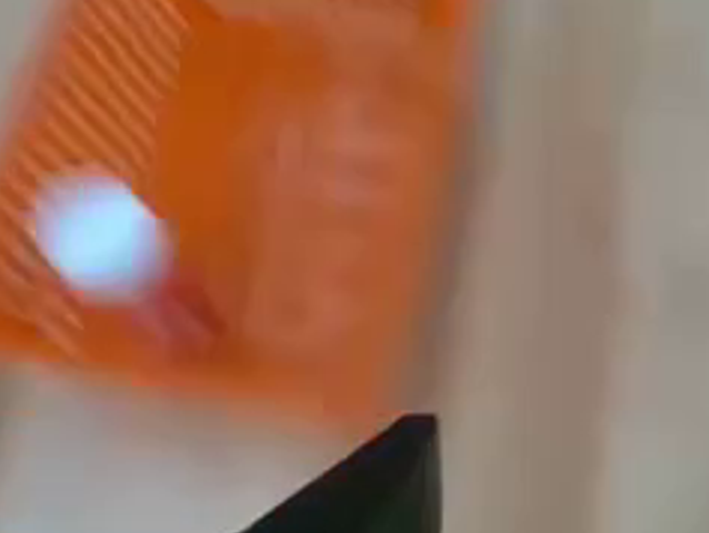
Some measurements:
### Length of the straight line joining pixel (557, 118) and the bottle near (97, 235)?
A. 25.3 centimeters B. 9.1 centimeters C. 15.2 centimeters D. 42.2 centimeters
C

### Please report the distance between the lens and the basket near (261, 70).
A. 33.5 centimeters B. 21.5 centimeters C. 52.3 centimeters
A

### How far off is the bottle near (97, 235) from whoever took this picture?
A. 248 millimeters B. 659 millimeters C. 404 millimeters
A

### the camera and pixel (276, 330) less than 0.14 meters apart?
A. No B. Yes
A

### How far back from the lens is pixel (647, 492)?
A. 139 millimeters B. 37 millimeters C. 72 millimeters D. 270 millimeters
D

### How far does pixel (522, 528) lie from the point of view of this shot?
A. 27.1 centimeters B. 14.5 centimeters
A

